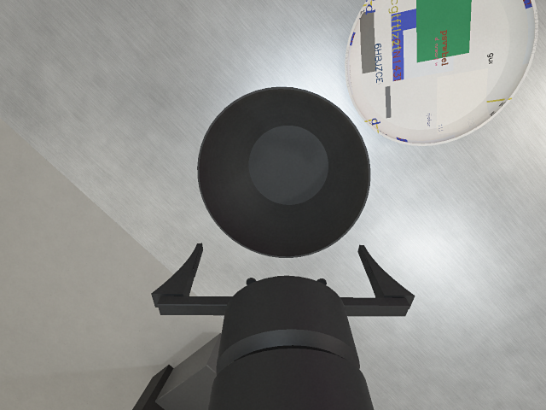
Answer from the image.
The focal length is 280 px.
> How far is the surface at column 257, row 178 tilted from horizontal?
Approx. 0 deg
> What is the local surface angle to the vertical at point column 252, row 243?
Approx. 8 deg
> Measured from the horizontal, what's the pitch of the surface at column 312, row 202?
Approx. 44 deg
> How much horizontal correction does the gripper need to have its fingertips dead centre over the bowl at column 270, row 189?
Approx. 0.036 metres
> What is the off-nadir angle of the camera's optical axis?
Approx. 21 deg
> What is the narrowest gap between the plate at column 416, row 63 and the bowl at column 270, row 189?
Approx. 0.022 metres
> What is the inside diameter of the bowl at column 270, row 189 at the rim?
Approx. 0.131 metres
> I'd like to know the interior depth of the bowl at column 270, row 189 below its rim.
Approx. 0.055 metres
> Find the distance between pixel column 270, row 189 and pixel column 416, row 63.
Approx. 0.161 metres
